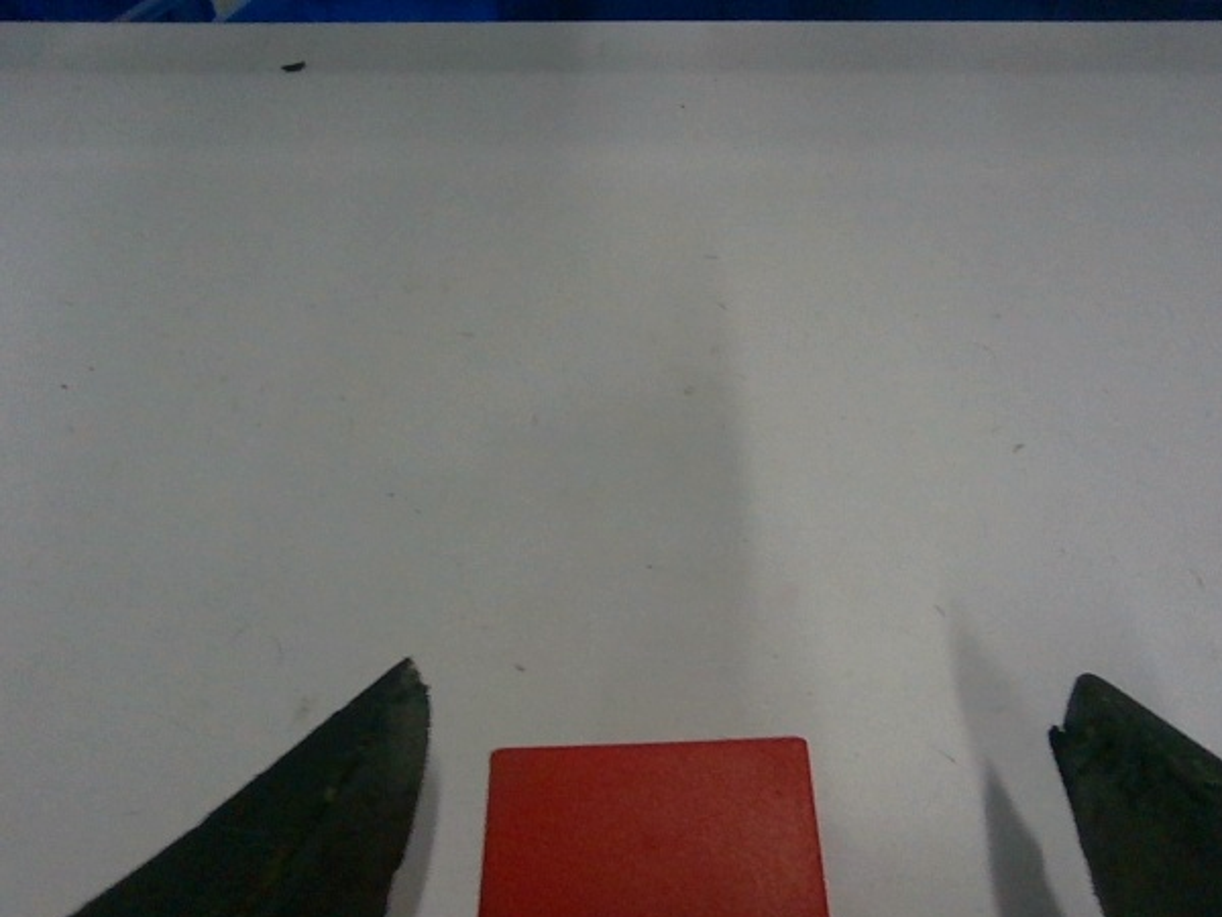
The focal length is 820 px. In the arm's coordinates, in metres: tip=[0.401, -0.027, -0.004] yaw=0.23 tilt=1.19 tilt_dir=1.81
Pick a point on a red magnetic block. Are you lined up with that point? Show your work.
Red magnetic block: pixel (644, 860)
Where the gripper would land if lowered straight down: (739, 760)
Error right in the picture ≈ -0.011 m
Error up in the picture ≈ -0.022 m
Picture right, in the arm's axes = (cos(yaw), sin(yaw)) = (cos(0.23), sin(0.23)) = (0.974, 0.228)
Picture up, in the arm's axes = (-sin(yaw), cos(yaw)) = (-0.228, 0.974)
Move = error right × picture right + error up × picture up = -0.011 × (0.974, 0.228) + (-0.022) × (-0.228, 0.974) = (-0.006, -0.024) m
Goal = tip + move = (0.401, -0.027) + (-0.006, -0.024) = (0.395, -0.051) m
Length of the move = √((-0.006)² + (-0.024)²) = 0.025 m
Lined up (within 0.02 m)? 0.025 ≥ 0.02, so no
